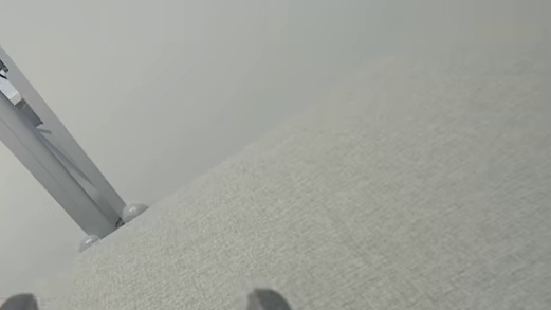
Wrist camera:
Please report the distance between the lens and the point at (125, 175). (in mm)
643 millimetres
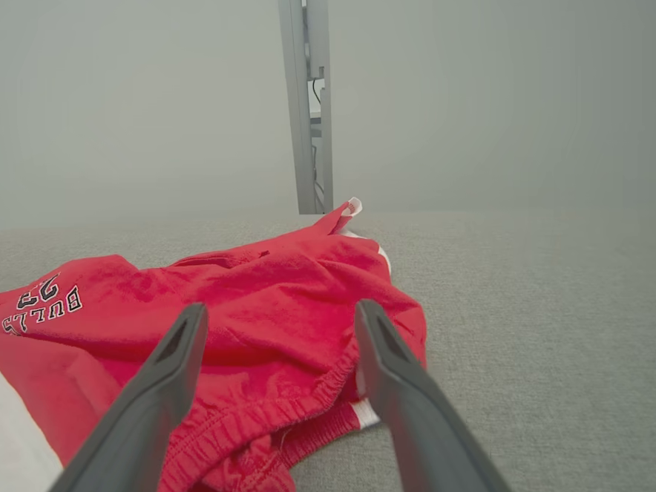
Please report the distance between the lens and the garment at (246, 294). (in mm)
226 millimetres
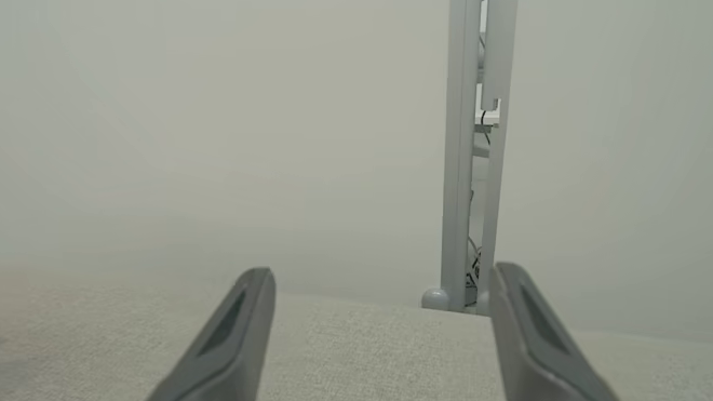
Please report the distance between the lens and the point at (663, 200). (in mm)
593 millimetres
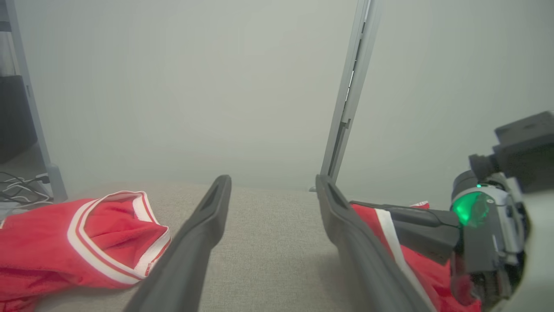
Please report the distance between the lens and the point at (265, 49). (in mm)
601 millimetres
